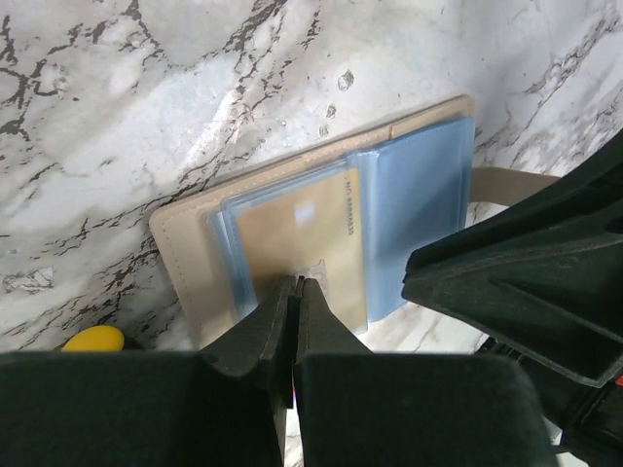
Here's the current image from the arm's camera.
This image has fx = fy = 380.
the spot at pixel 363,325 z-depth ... 19.6 cm
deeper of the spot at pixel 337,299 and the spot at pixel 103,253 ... the spot at pixel 337,299
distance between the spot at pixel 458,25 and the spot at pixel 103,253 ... 16.8 cm
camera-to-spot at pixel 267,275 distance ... 15.0 cm
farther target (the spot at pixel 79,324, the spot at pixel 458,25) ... the spot at pixel 458,25
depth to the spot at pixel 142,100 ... 10.6 cm
